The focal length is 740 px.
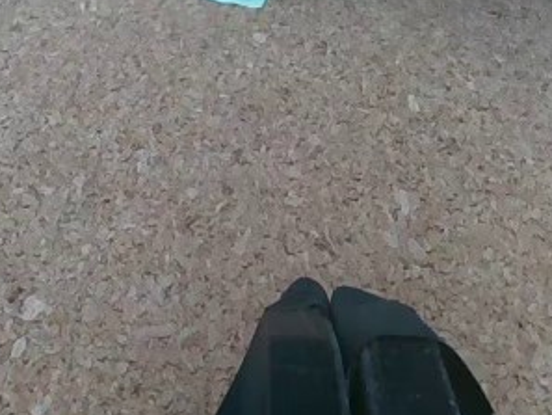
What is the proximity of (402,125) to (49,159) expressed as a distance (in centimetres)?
6.3

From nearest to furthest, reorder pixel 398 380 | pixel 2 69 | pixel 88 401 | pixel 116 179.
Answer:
pixel 398 380
pixel 88 401
pixel 116 179
pixel 2 69

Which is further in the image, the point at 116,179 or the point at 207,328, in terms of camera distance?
the point at 116,179

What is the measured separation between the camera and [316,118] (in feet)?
0.442

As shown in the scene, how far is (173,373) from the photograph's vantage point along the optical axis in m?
0.100

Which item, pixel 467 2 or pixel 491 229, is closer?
pixel 491 229

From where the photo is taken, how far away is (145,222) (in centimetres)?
11.8

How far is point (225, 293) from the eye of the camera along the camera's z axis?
0.109m

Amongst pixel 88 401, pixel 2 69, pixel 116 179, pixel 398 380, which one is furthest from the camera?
pixel 2 69

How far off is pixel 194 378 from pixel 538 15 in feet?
0.353

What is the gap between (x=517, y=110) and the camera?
13.5 centimetres

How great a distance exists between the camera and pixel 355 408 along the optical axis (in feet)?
0.238

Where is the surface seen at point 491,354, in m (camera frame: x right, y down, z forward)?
(0.030, 0.021, 0.101)

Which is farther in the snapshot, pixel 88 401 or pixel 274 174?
pixel 274 174

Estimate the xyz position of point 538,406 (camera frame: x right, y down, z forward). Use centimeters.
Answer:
(3.5, 2.7, 9.6)

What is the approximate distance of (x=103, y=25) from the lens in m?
0.156

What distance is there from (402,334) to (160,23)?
9.7cm

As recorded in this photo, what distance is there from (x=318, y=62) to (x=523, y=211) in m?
0.051

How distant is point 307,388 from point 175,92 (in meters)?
0.082

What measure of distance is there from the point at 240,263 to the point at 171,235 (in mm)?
12

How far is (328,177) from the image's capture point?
0.124m

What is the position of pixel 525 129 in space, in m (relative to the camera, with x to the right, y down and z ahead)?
(0.045, -0.014, 0.132)

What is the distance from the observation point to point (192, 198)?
0.122m
